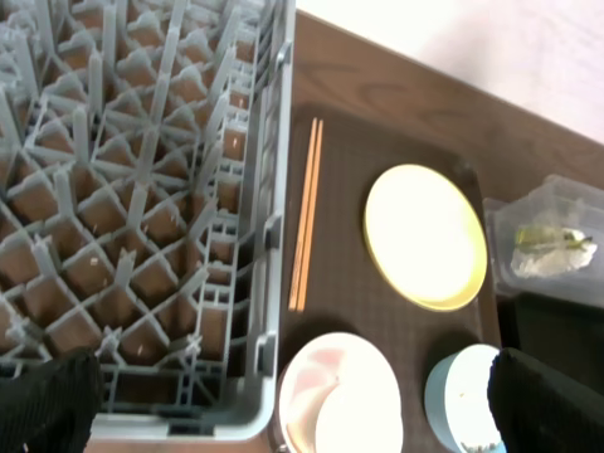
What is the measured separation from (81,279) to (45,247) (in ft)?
0.247

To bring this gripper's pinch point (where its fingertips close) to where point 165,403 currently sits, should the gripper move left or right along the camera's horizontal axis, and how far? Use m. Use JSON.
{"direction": "left", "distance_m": 0.108}

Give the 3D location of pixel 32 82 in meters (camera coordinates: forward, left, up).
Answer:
(0.347, 0.236, 0.126)

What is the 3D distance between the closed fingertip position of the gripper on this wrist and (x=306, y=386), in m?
0.313

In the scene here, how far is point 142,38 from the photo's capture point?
0.432 metres

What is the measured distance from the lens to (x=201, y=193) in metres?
0.402

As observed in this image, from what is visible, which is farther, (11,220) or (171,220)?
(171,220)

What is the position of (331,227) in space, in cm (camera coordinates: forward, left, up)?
(46.9, -3.3, -0.1)

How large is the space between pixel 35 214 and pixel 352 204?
326 millimetres

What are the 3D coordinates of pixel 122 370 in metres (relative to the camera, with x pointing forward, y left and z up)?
(0.322, 0.144, -0.116)

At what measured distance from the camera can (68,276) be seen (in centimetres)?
33.4

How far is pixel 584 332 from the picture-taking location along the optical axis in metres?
0.591

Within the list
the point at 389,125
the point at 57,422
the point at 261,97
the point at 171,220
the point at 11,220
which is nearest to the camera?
the point at 57,422

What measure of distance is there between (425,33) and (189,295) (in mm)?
504

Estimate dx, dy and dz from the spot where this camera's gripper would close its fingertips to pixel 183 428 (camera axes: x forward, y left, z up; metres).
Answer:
(0.162, 0.072, -0.095)

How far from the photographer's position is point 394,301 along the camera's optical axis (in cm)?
47.2

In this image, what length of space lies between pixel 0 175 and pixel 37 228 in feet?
0.180

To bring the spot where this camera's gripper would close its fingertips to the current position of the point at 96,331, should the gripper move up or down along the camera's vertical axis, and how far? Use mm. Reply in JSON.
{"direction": "down", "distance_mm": 51}

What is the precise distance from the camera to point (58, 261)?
0.314m

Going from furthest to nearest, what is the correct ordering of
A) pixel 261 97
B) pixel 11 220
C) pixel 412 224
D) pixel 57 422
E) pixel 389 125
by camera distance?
pixel 389 125 > pixel 412 224 > pixel 261 97 > pixel 11 220 > pixel 57 422

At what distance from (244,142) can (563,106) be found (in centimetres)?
59.6

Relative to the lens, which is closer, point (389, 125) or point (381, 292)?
point (381, 292)

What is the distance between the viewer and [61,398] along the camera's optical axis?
0.083 m

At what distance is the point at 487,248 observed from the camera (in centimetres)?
54.4

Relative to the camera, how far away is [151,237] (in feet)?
1.223

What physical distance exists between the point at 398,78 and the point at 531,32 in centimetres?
19.5

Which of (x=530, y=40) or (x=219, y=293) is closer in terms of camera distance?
(x=219, y=293)
